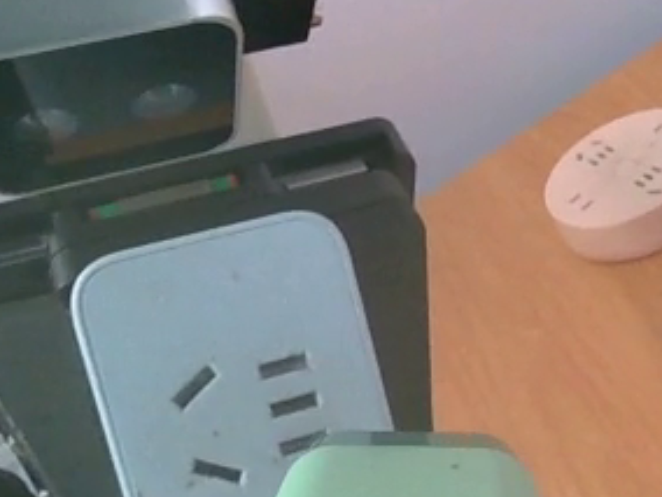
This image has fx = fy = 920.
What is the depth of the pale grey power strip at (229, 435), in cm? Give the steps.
Real size ~ 4.4 cm
Edges: (117, 468), (383, 392)
Apparent size = sqrt((383 - 117)**2 + (468 - 392)**2) = 277 px
Depth = focal length * real size / apparent size = 920 * 4.4 / 277 = 14.6 cm
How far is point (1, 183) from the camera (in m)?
0.142
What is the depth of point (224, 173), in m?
0.183
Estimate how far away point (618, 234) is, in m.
0.505
